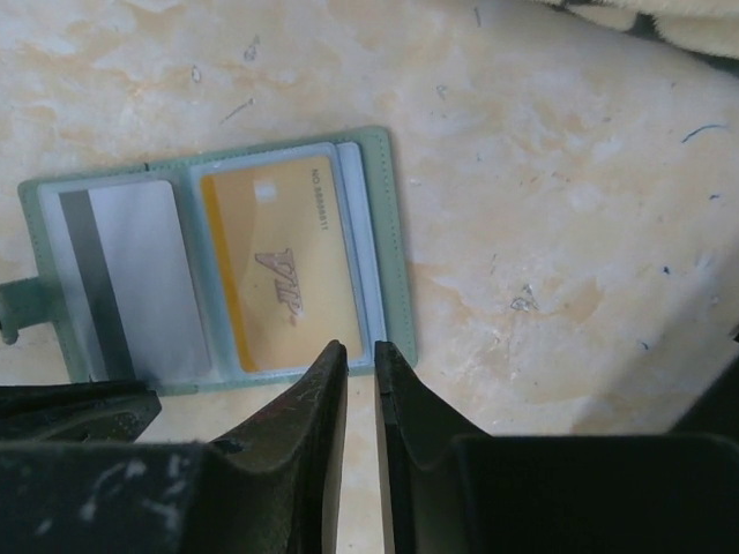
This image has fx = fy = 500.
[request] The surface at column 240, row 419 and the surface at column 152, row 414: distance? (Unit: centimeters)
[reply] 3.8cm
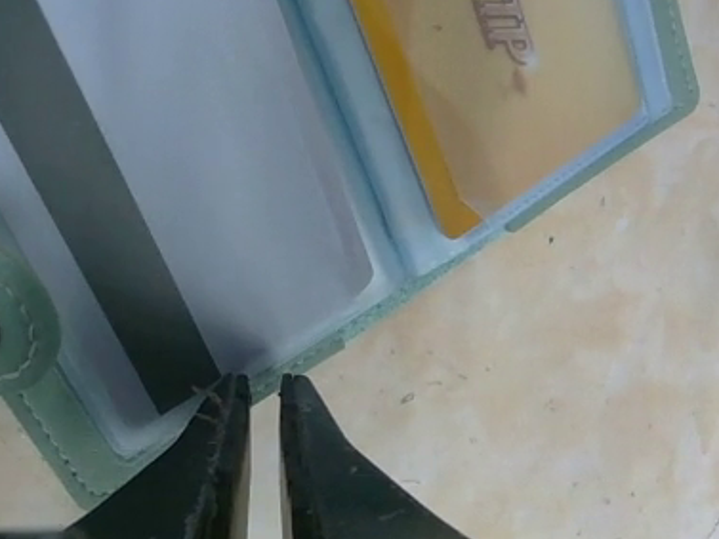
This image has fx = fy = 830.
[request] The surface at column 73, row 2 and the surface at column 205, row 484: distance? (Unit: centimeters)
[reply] 7.1cm
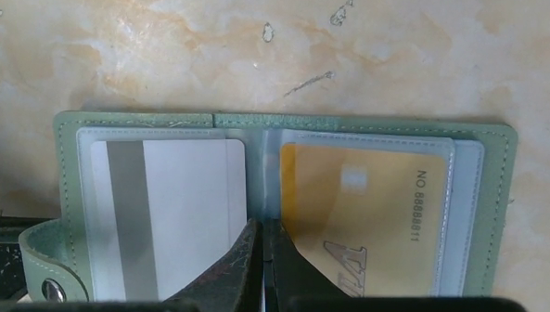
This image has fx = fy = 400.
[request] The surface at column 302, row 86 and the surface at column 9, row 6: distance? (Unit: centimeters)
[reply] 11.4cm
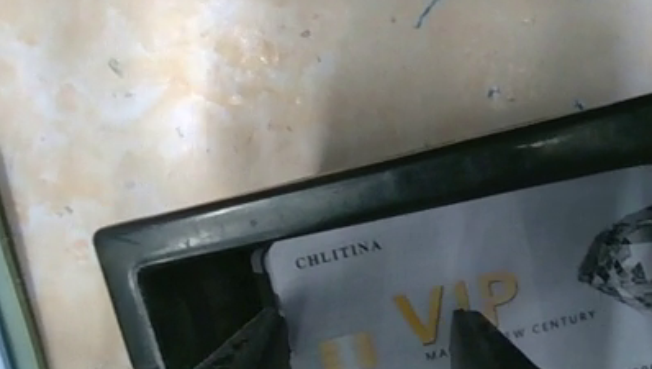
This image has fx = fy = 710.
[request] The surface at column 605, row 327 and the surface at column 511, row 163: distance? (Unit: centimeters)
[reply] 3.8cm
